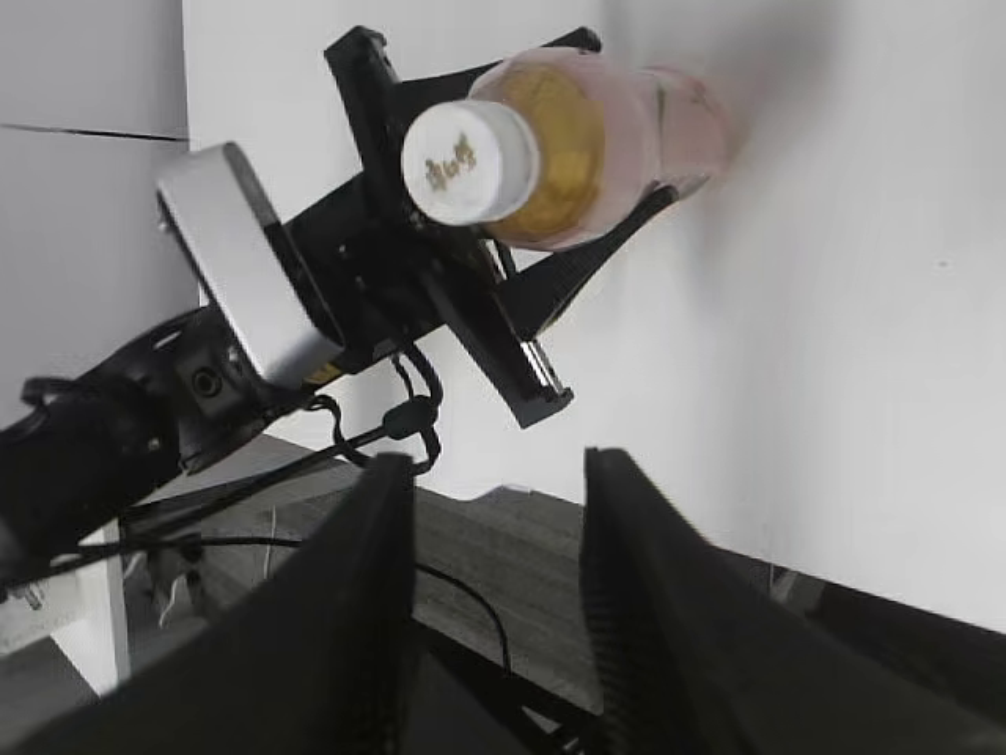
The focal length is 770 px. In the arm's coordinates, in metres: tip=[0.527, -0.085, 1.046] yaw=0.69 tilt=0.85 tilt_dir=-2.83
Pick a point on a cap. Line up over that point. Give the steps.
Cap: at (459, 162)
Where the gripper would land: (989, 339)
Offset right in the image ≈ -0.068 m
Offset up in the image ≈ 0.061 m
Image right, in the arm's axes = (cos(yaw), sin(yaw)) = (cos(0.69), sin(0.69)) = (0.771, 0.637)
Image up, in the arm's axes = (-sin(yaw), cos(yaw)) = (-0.637, 0.771)
Move = offset right × image right + offset up × image up = -0.068 × (0.771, 0.637) + 0.061 × (-0.637, 0.771) = (-0.091, 0.004) m
Goal = tip + move = (0.527, -0.085) + (-0.091, 0.004) = (0.436, -0.081) m
Distance to move = √((-0.091)² + 0.004²) = 0.091 m
Lined up to begin with (within 0.02 m)? 0.091 ≥ 0.02, so no
